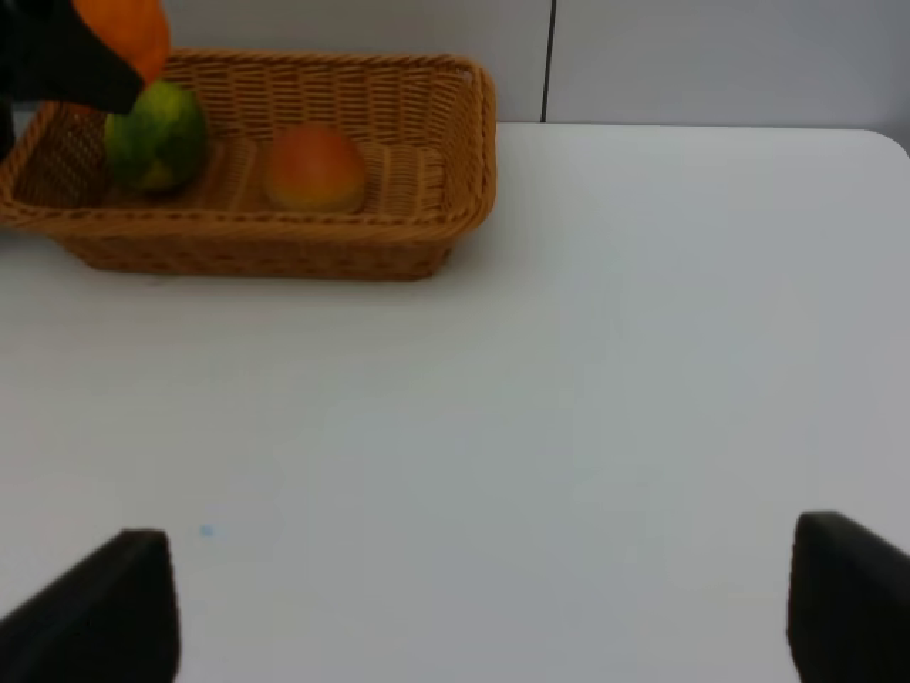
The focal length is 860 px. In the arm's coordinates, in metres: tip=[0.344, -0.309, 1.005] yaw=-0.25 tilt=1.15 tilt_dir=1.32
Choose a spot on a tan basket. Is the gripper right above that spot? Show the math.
Tan basket: pixel (285, 241)
Spot straight below the gripper: below the image
Error right in the image ≈ -0.091 m
Error up in the image ≈ 0.332 m
Image right, in the arm's axes = (cos(yaw), sin(yaw)) = (cos(-0.25), sin(-0.25)) = (0.969, -0.247)
Image up, in the arm's axes = (-sin(yaw), cos(yaw)) = (0.247, 0.969)
Move = error right · image right + error up · image up = -0.091 · (0.969, -0.247) + 0.332 · (0.247, 0.969) = (-0.006, 0.344) m
Goal = tip + move = (0.344, -0.309) + (-0.006, 0.344) = (0.338, 0.035) m
Distance to move = √((-0.006)² + 0.344²) = 0.344 m
Lined up (within 0.02 m)? 0.344 ≥ 0.02, so no
